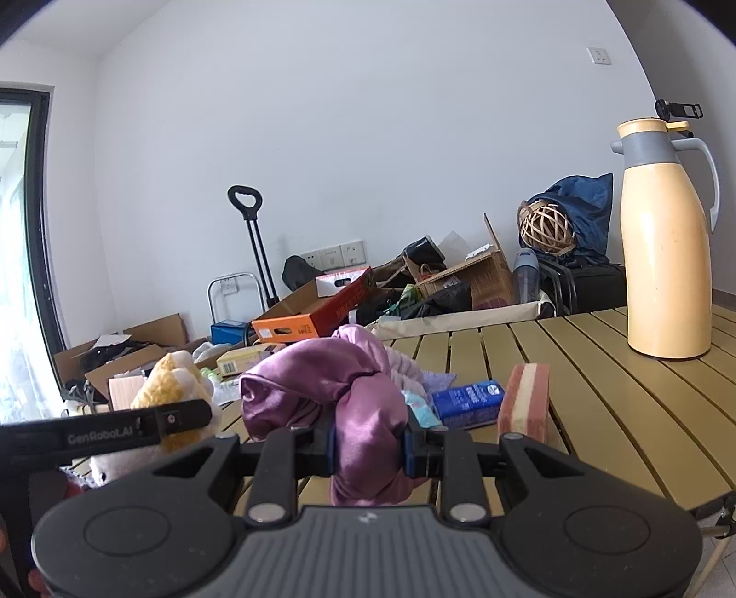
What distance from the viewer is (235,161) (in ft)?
4.220

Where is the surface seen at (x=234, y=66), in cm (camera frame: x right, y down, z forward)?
(-64.0, -124.8, 115.4)

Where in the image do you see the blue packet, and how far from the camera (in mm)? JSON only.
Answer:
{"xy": [467, 400], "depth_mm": 330}

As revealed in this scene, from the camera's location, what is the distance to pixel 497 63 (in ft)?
3.110

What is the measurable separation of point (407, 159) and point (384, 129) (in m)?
0.155

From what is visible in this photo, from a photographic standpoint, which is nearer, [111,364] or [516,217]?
[516,217]

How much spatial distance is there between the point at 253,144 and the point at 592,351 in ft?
4.711

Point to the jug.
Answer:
(666, 248)

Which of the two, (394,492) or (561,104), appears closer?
(394,492)

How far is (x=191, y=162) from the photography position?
132.5cm

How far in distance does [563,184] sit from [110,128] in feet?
7.882

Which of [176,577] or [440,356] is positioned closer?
[176,577]

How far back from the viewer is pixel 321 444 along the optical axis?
0.097 metres

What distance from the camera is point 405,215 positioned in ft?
3.920

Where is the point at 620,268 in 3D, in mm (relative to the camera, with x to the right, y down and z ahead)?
(694, -175, 754)

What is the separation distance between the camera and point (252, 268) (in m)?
1.392

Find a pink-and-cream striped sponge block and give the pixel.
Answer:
[525,400]

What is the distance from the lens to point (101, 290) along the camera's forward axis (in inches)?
60.96

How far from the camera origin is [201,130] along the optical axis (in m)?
1.274

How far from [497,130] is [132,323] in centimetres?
204.6

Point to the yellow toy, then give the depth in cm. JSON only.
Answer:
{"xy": [169, 386], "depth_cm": 18.9}
